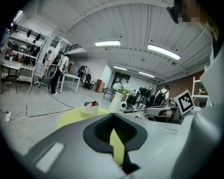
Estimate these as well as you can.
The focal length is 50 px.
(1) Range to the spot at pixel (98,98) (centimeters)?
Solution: 277.7cm
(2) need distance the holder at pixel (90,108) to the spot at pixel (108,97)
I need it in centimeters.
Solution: 331.7cm
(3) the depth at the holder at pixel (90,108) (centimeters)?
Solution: 36.6cm
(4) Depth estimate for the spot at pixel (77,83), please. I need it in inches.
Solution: 86.4in
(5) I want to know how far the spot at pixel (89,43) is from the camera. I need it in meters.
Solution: 2.437m
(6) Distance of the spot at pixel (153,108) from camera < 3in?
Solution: Nope
